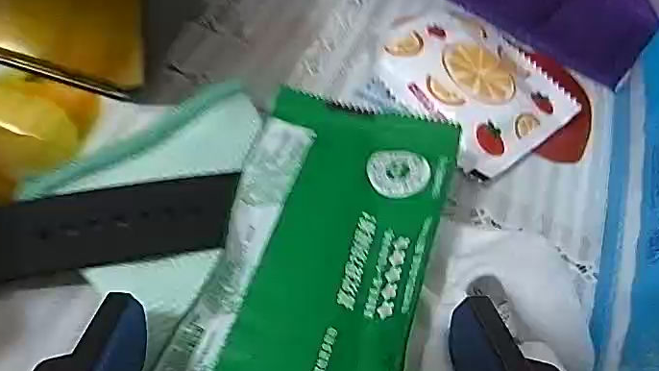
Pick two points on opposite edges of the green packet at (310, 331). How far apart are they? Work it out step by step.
Actual size ≈ 4.7 cm
Endpoints: (195, 297), (410, 362)
Apparent size = sqrt((410 - 195)^2 + (362 - 297)^2) = 225 px
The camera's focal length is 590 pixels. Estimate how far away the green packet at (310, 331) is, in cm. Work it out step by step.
Distance from the camera = focal length * actual size / apparent size = 590 * 4.7 / 225 = 12.3 cm
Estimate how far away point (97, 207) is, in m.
0.139
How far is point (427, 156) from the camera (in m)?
0.150
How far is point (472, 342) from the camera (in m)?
0.104
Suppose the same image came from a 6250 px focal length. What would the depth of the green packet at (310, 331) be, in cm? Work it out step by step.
Distance from the camera = focal length * actual size / apparent size = 6250 * 4.7 / 225 = 130.6 cm
